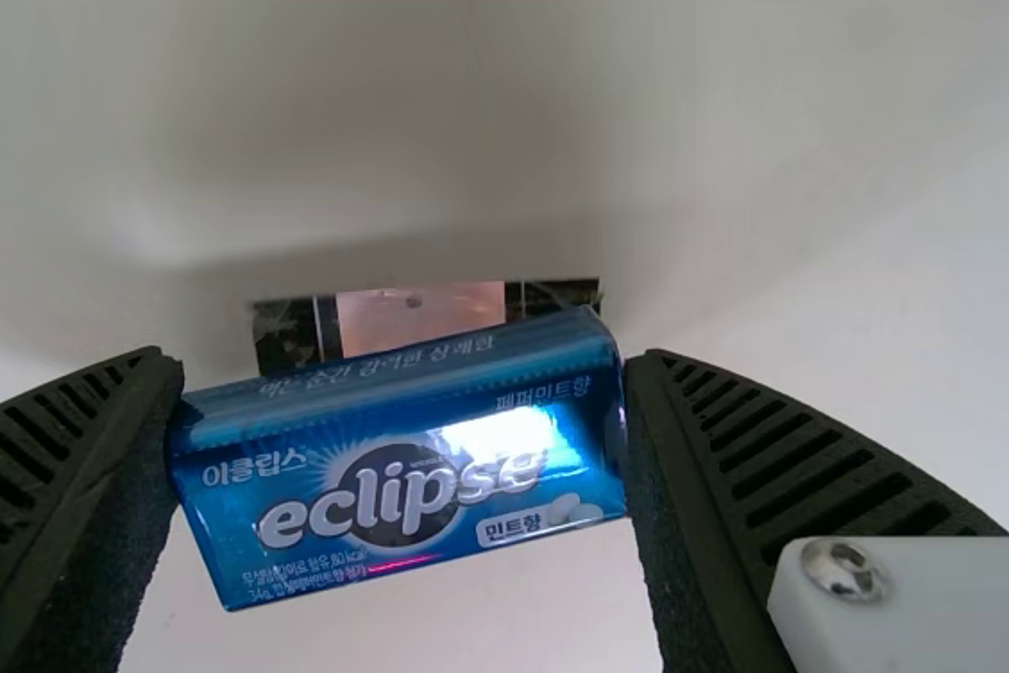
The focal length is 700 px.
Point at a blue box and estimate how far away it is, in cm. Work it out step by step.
Location: (342, 471)
Edges: (381, 355), (428, 563)
Span in pixels = √((428 - 381)² + (563 - 355)²) = 213 px
Physical span ≈ 3.7 cm
Distance = focal length · physical span / span in pixels = 700 · 3.7 / 213 = 12.2 cm
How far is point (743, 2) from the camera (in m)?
0.119
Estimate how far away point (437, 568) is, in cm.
15.9
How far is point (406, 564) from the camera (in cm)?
12.2
